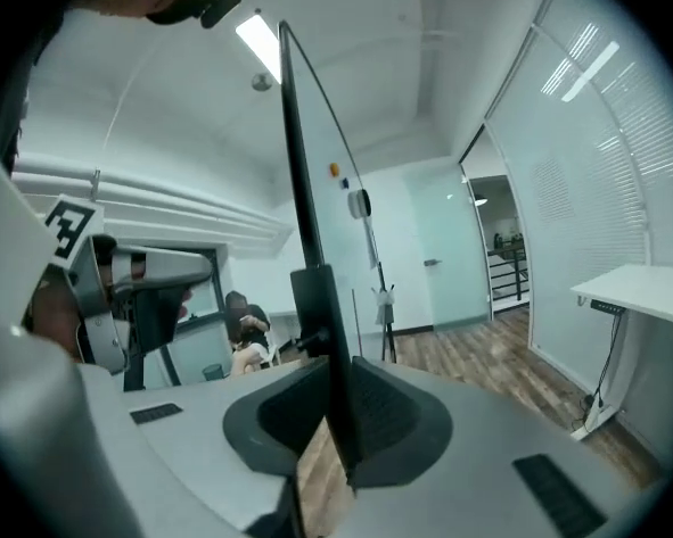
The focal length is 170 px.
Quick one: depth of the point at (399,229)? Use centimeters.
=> 236.8 cm
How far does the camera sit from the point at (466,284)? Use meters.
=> 2.084 m
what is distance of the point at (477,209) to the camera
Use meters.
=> 1.964 m
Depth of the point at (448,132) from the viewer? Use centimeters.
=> 195.1 cm
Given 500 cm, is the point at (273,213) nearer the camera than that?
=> Yep
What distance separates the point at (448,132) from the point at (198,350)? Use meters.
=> 4.602 m
